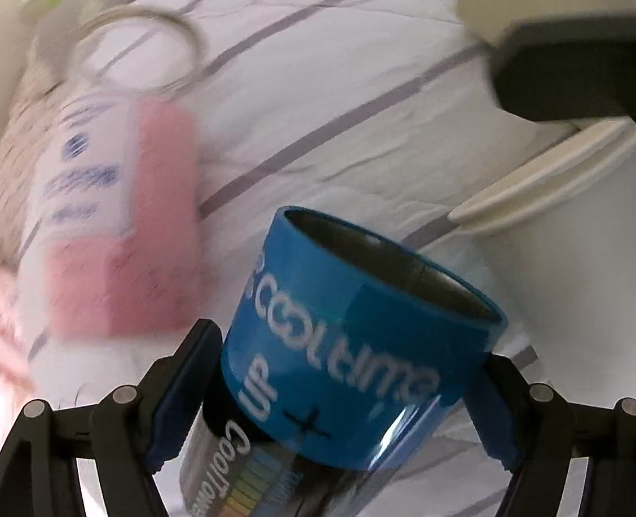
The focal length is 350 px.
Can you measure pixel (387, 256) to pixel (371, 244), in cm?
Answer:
0.6cm.
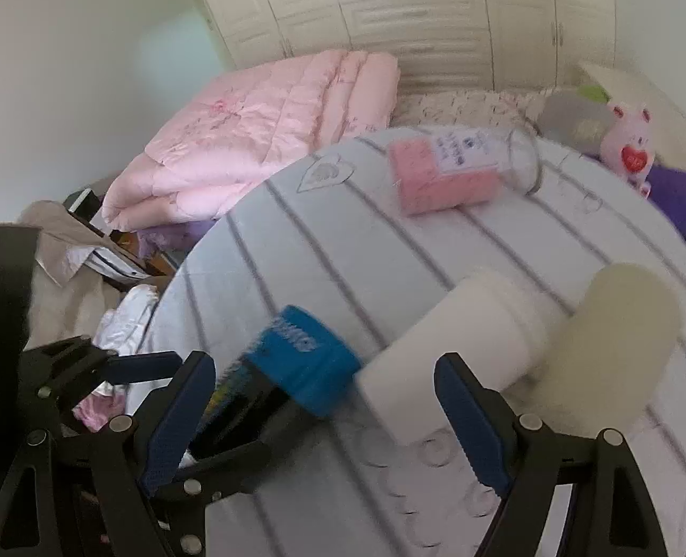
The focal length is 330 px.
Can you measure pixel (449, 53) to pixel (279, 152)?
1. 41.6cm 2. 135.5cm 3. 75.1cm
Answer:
2.
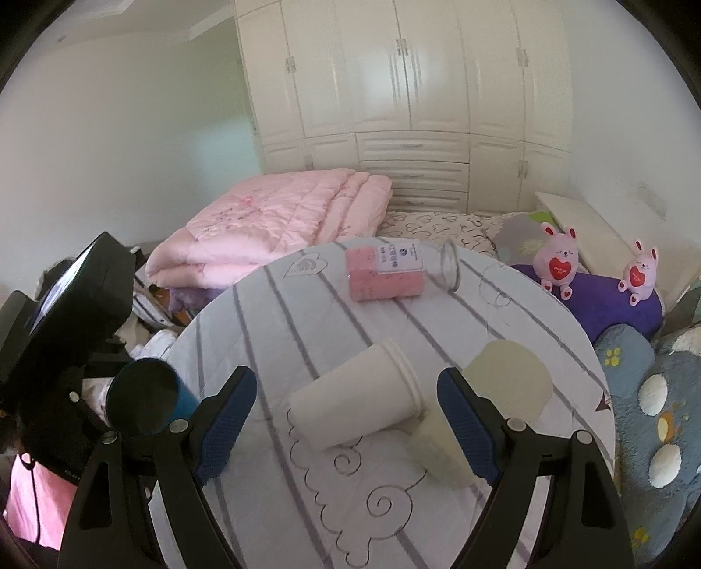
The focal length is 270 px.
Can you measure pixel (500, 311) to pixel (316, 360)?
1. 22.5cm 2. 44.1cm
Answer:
1.
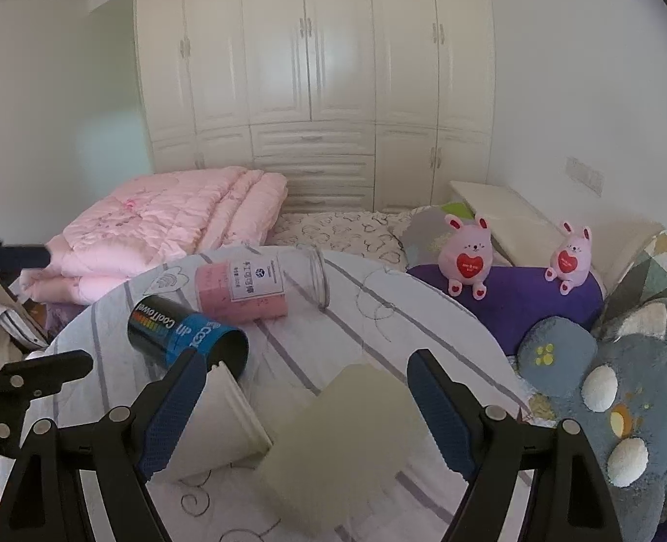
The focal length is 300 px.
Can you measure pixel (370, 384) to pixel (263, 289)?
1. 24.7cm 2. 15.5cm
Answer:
2.
